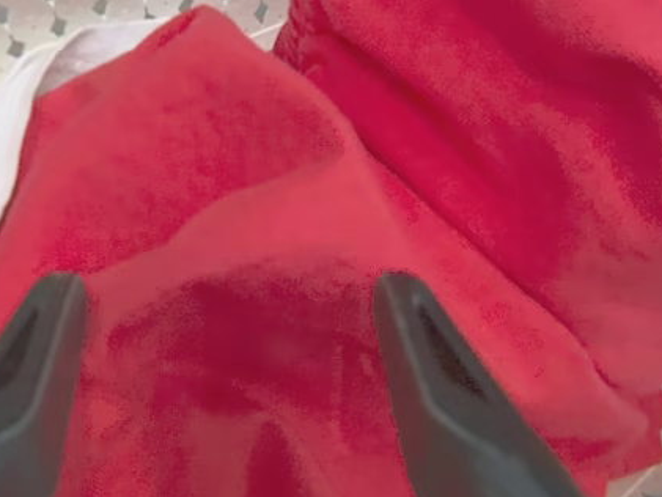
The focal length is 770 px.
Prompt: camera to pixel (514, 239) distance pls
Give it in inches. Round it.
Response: 5

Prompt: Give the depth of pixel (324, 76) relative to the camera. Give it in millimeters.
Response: 129

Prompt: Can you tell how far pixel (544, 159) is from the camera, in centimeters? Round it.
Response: 12

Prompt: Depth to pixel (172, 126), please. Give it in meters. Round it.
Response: 0.13

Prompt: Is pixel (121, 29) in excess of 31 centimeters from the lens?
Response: No

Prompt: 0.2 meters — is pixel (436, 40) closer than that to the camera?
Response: Yes

